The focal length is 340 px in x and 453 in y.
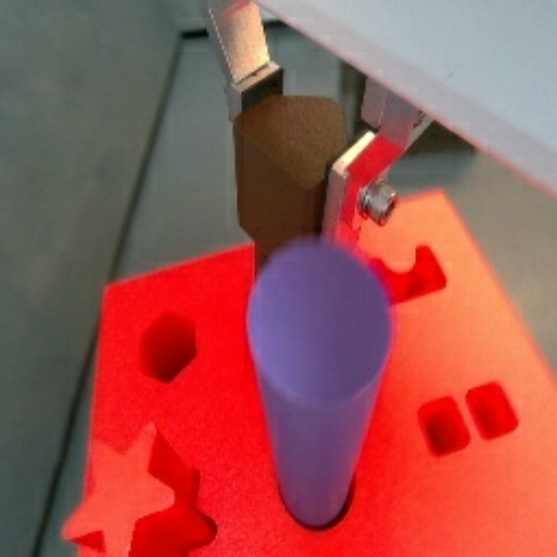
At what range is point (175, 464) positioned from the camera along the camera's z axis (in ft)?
0.43

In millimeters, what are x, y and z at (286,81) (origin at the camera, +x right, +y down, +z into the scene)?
(17, -179, 407)

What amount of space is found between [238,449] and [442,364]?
108 millimetres

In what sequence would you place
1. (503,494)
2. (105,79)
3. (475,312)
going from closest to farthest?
1. (503,494)
2. (475,312)
3. (105,79)

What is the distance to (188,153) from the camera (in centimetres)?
35.4

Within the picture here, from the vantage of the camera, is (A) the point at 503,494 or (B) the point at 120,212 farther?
(B) the point at 120,212

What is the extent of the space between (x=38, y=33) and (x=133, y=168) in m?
0.11

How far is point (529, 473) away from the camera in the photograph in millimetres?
147

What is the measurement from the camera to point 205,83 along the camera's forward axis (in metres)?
0.42

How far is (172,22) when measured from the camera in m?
0.46

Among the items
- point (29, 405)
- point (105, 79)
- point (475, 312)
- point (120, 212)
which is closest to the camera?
point (475, 312)

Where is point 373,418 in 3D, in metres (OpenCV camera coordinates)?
(0.049, 0.050, 0.163)

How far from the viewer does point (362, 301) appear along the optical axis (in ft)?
0.25

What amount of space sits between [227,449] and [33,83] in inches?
10.94

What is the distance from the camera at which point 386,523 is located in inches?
5.60

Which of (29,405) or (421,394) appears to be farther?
(29,405)

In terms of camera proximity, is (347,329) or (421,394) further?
(421,394)

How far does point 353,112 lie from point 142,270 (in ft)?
0.79

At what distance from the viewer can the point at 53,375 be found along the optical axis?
0.22 metres

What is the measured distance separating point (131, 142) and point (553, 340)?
1.217 feet

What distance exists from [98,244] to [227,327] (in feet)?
0.48

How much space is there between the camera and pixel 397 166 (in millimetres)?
322

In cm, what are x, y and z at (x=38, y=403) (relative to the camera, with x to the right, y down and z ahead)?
(-14.6, 5.7, 21.0)
